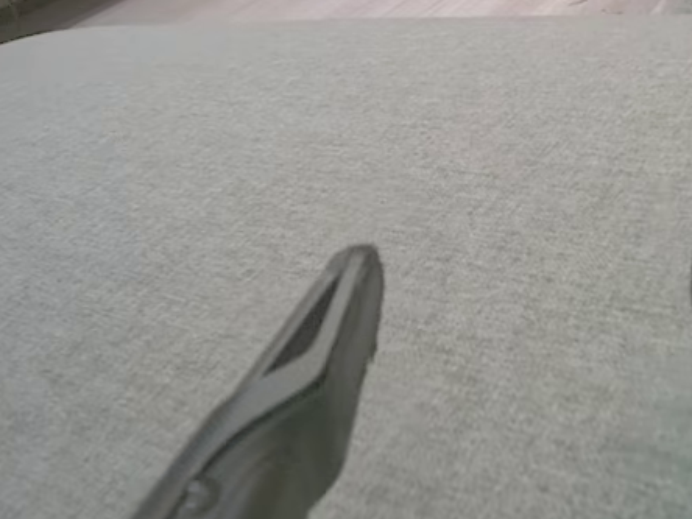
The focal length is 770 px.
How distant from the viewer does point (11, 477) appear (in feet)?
0.51

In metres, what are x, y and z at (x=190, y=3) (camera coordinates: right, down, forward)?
(-0.366, -0.620, 1.952)

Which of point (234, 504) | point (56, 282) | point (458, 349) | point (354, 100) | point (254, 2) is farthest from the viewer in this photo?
point (254, 2)

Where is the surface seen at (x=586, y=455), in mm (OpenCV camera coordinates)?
(35, 29, 109)

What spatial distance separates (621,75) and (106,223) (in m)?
0.15

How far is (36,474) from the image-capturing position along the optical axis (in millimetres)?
152

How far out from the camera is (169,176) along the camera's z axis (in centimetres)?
23.9

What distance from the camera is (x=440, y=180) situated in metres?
0.19

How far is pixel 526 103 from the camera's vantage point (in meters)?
0.21

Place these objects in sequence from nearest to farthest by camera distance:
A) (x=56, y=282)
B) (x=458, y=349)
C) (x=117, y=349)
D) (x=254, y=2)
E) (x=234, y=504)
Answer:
(x=234, y=504)
(x=458, y=349)
(x=117, y=349)
(x=56, y=282)
(x=254, y=2)

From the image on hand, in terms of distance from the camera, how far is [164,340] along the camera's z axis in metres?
0.17

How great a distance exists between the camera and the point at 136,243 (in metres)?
0.21

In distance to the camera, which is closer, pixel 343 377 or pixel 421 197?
pixel 343 377

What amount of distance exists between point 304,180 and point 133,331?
0.190 ft

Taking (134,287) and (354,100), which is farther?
(354,100)

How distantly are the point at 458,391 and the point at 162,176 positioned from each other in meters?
0.14

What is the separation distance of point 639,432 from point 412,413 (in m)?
0.04

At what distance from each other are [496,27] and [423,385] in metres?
0.19

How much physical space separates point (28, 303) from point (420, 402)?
11.4 cm

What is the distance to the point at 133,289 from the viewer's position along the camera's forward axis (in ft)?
0.63

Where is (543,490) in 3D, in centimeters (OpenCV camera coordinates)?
(2.8, 3.3, 10.7)

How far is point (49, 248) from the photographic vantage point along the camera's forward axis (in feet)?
0.74

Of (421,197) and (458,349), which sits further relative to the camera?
(421,197)
